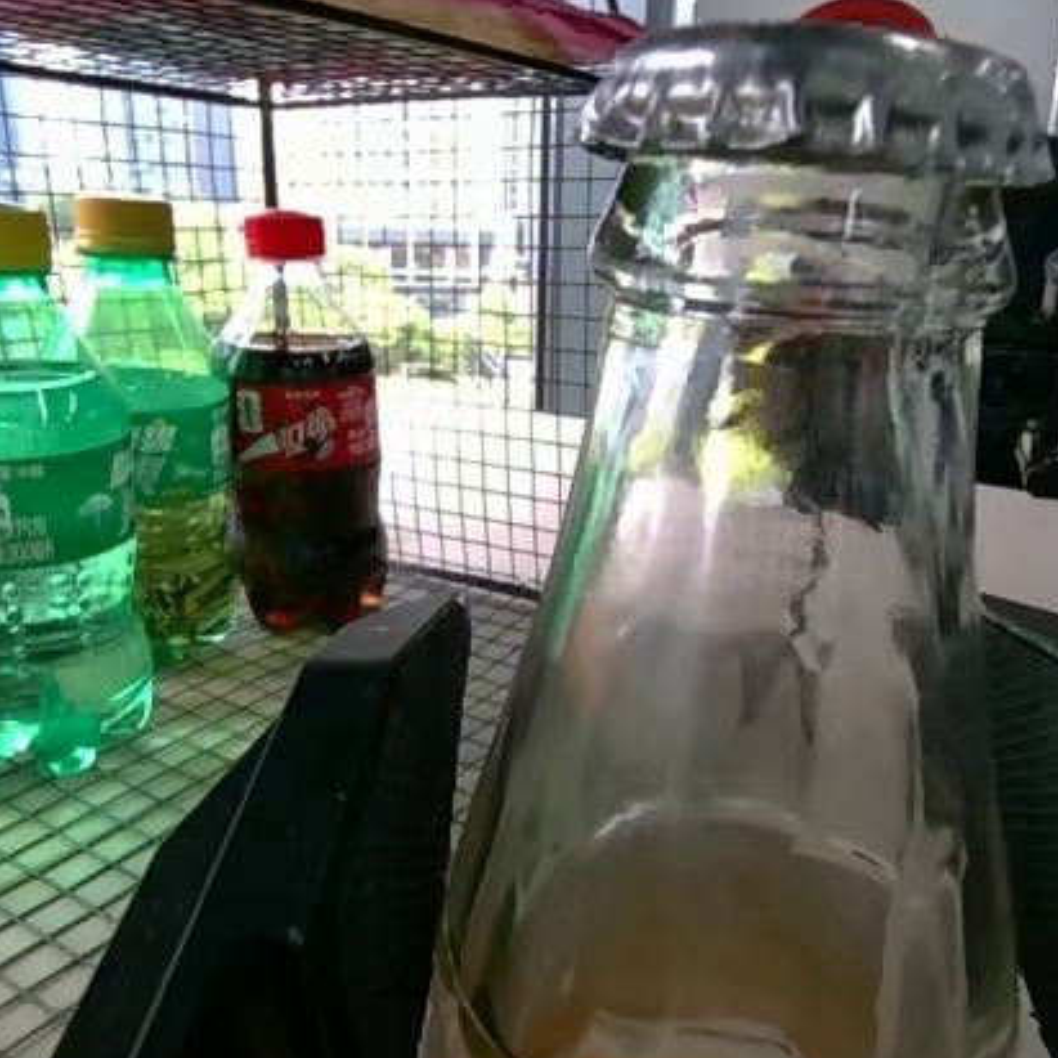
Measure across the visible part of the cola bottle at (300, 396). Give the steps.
Physical span ≈ 15.5 cm
Endpoints: (288, 213), (317, 624)
Apparent span = sqrt((317 - 288)^2 + (624 - 213)^2) = 412 px
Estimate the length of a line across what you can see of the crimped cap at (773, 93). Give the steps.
Physical span ≈ 3.1 cm
Endpoints: (601, 82), (1035, 112)
Apparent span = sqrt((1035 - 601)^2 + (112 - 82)^2) = 435 px
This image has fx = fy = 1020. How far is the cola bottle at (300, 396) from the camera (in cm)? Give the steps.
Depth = focal length * physical span / apparent span = 1020 * 15.5 / 412 = 38.4 cm
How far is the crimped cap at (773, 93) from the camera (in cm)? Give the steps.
Depth = focal length * physical span / apparent span = 1020 * 3.1 / 435 = 7.3 cm
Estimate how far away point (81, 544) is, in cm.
28.0
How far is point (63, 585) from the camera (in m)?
0.280
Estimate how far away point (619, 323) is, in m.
0.082
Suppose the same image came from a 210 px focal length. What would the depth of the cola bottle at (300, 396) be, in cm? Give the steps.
Depth = focal length * physical span / apparent span = 210 * 15.5 / 412 = 7.9 cm
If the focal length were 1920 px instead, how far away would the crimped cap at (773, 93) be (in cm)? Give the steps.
Depth = focal length * physical span / apparent span = 1920 * 3.1 / 435 = 13.7 cm
